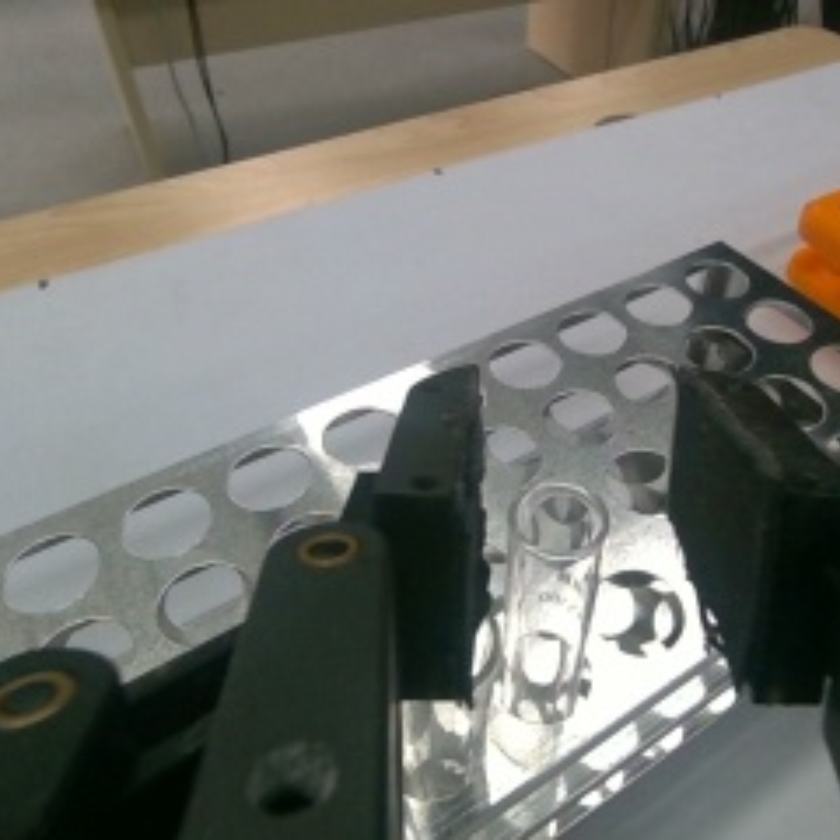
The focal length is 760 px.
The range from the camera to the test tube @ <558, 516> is 16.4 centimeters.
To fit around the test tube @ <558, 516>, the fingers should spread 1.6 centimeters.
